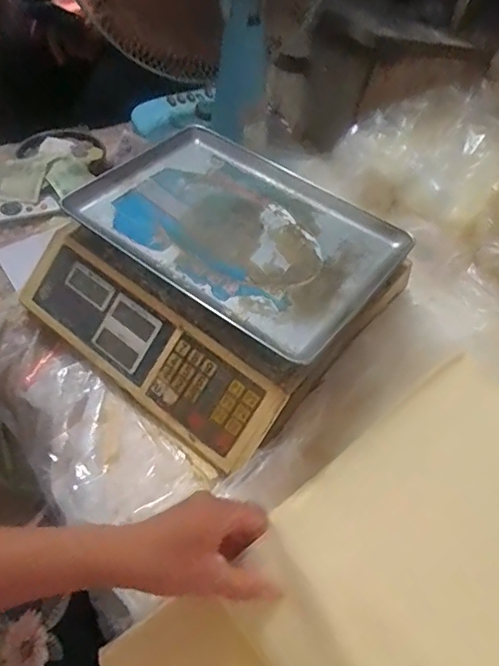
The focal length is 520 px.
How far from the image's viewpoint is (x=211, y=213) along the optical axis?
598 mm

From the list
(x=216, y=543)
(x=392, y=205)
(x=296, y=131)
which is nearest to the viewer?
(x=216, y=543)

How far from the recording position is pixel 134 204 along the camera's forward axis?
600 mm

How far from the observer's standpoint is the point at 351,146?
74.5 cm

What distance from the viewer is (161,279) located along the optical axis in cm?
53.8

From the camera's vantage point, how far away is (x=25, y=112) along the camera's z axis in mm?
1241

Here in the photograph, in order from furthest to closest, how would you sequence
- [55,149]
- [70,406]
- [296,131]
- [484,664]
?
1. [296,131]
2. [55,149]
3. [70,406]
4. [484,664]

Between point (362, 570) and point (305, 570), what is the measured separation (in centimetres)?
5.0

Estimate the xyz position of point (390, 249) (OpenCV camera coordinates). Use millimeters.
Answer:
(153, -91, 568)

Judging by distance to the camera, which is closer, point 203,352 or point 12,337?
point 203,352

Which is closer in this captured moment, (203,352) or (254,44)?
(203,352)

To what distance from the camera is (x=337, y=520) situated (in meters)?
0.485

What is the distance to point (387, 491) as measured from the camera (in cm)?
50.5

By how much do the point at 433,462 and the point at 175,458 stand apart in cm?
25.8

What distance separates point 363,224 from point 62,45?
2.601 ft

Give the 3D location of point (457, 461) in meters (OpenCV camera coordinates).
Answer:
(0.210, 0.129, 0.528)

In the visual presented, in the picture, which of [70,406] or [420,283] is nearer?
[70,406]

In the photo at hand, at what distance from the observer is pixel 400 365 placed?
0.590m

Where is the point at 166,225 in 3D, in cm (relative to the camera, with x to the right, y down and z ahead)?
(-9.3, -12.1, 58.7)

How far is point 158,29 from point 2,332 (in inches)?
32.46

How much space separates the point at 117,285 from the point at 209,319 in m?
0.120

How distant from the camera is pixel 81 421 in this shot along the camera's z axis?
54.0 centimetres

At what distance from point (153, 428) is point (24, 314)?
0.732ft
